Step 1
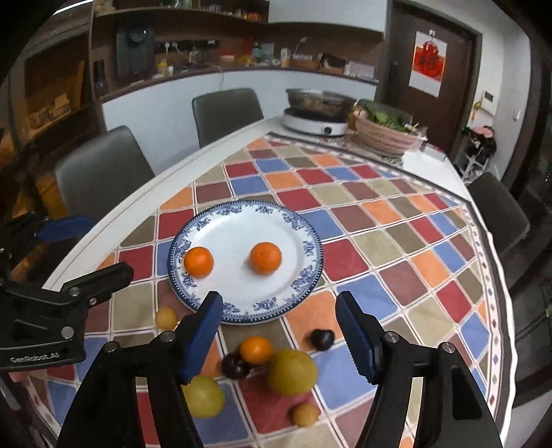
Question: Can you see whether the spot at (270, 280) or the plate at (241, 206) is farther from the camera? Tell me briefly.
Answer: The plate at (241, 206) is the farther one.

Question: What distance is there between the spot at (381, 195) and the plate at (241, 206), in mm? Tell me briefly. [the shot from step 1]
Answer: Estimated: 303 mm.

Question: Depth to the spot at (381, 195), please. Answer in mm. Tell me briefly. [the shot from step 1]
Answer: Close to 429 mm.

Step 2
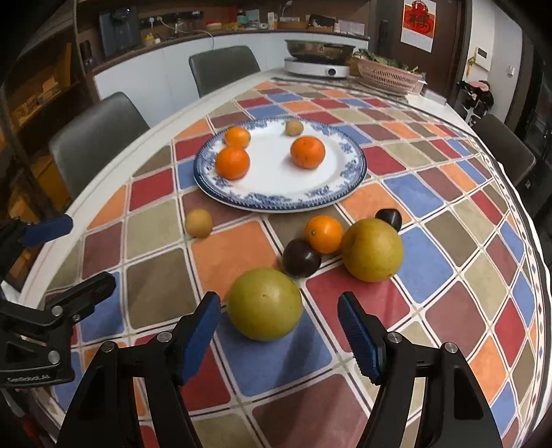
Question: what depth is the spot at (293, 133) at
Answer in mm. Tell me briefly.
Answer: It's 285 mm away.

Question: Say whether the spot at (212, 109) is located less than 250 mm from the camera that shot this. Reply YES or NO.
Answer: NO

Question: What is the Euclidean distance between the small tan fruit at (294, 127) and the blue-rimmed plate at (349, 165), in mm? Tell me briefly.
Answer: Around 106 mm.

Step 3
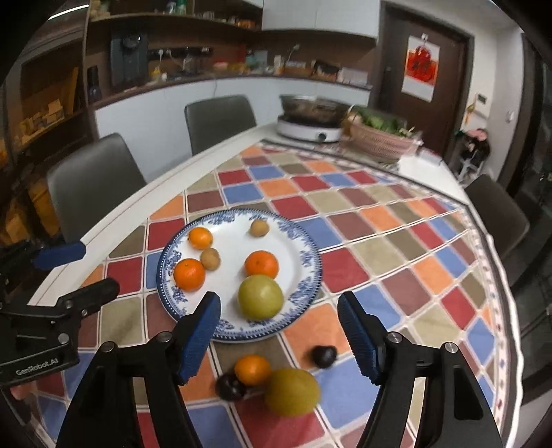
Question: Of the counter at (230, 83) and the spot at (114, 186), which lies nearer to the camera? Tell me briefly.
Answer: The spot at (114, 186), by the look of it.

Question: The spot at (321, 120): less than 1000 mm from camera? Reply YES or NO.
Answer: YES

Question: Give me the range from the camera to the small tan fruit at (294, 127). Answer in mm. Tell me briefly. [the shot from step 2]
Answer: 281 mm from the camera.

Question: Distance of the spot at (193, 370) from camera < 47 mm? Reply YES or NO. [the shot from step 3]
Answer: NO

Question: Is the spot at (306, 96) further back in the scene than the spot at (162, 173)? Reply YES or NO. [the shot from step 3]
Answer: NO

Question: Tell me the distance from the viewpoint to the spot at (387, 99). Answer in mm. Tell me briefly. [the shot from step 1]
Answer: Estimated at 1601 mm.

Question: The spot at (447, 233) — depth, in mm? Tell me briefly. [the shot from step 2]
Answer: It's 187 mm away.

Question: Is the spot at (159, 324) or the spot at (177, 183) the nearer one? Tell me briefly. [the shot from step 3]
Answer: The spot at (159, 324) is the nearer one.

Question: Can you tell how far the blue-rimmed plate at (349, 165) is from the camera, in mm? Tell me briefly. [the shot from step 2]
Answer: Close to 235 mm.

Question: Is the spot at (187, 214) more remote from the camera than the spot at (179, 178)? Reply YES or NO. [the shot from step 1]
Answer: NO

